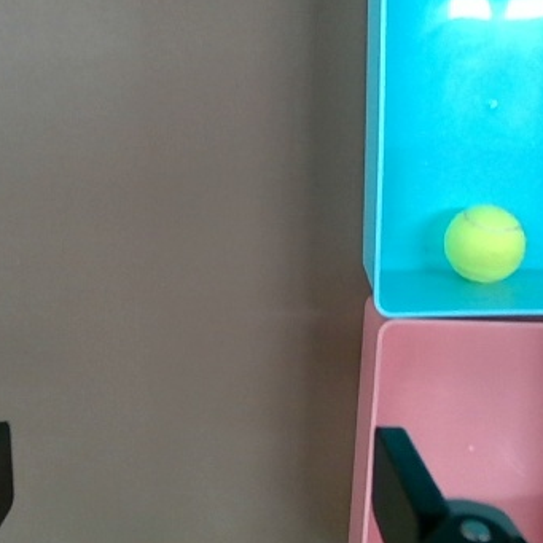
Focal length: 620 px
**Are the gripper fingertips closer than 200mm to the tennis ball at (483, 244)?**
No

